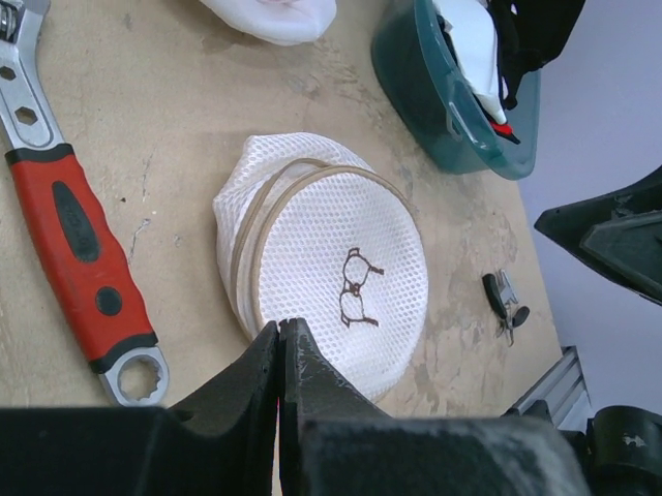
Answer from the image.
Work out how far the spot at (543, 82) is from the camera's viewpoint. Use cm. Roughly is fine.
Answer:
Estimated at 73 cm.
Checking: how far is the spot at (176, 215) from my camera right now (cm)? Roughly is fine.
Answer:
Depth: 26 cm.
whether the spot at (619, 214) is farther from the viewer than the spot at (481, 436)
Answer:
yes
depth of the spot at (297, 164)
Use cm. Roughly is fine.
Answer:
That's 29 cm.
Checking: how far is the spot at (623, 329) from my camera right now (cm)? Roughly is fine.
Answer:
It's roughly 69 cm from the lens.
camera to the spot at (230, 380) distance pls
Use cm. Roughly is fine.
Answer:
Depth: 9 cm.
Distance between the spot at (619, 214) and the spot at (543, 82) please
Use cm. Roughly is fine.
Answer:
They're about 55 cm apart.
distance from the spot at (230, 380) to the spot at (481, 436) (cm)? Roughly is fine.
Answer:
About 7 cm.
